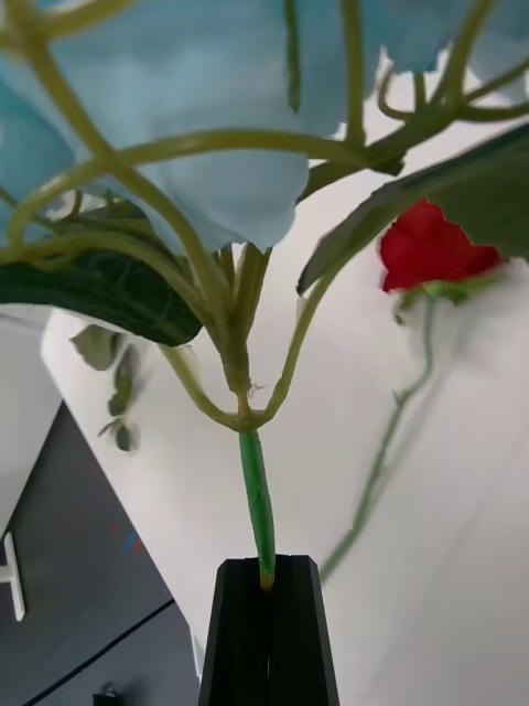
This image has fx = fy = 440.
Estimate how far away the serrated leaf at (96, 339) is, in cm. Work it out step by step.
Actual span ≈ 6.5 cm
Endpoints: (88, 363), (101, 326)
Span in the image = √((101 − 88)² + (363 − 326)²) = 39 px
Depth = focal length × actual span / span in the image = 440 × 6.5 / 39 = 73.3 cm
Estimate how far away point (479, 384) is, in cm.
28.2
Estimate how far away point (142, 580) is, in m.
1.640
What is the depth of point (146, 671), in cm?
151.2
